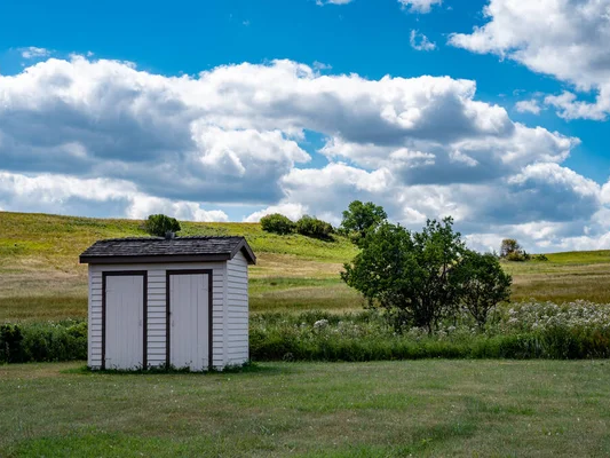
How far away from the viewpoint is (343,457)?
889 cm

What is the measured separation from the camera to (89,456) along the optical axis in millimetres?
9279

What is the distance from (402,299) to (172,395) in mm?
15515

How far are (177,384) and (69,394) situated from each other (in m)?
2.47

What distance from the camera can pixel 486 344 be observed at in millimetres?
21160

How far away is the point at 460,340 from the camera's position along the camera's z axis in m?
22.1

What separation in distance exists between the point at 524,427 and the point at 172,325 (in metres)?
10.7

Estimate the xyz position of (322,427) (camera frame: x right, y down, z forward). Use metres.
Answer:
(0.24, 2.81, 10.77)

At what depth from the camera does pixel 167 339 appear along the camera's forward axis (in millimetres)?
19190

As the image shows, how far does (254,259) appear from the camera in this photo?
71.4ft

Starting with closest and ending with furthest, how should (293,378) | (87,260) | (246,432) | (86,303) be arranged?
1. (246,432)
2. (293,378)
3. (87,260)
4. (86,303)

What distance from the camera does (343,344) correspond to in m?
21.6

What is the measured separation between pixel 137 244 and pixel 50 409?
26.2ft

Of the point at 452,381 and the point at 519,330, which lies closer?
the point at 452,381

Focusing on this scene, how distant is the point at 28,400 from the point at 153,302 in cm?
614

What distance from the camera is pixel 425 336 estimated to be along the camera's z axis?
2336 centimetres

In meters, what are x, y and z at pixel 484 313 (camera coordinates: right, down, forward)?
(6.56, 3.07, 27.77)

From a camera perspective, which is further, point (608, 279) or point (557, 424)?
point (608, 279)

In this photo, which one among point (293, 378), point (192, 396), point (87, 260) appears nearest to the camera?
point (192, 396)

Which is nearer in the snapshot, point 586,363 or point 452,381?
point 452,381

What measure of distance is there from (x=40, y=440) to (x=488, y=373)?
9909 millimetres

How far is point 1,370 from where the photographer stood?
19252mm

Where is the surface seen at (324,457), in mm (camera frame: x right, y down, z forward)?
(228, 2672, 8899)
